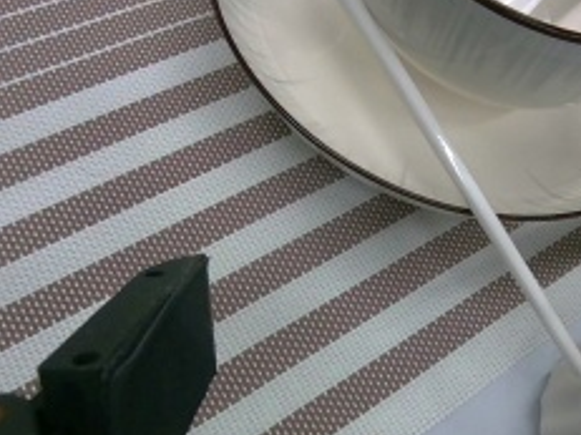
Input: Would the spot at pixel (511, 320) be more than 40 centimetres from the camera in this shot? True or false?
Output: False
Input: How far would I have to move to get from the white chopstick at (446, 154) to the spot at pixel (220, 71) in a straight line? I need it in cm.
Output: 9.0
Input: The spot at pixel (378, 426) or the spot at pixel (220, 71): which one is nearer the camera?
Output: spot at pixel (378, 426)
Input: How far is the white chopstick at (446, 154) from where the picture was taken? I need it in cm.
Output: 15.0
Input: What's the length of the vector from the spot at pixel (91, 202) to the spot at pixel (96, 375)? I need it in cm.
Output: 12.0
Input: Measure how much further back the spot at pixel (91, 202) is relative to the spot at pixel (96, 375). I need it in cm.
Output: 11.2
Input: Estimate depth: the spot at pixel (459, 132). I need it in cm.
Output: 18.9
Input: From the viewpoint of this shot, is the spot at pixel (474, 21) under 5.4 centimetres away? True or false?
Output: False
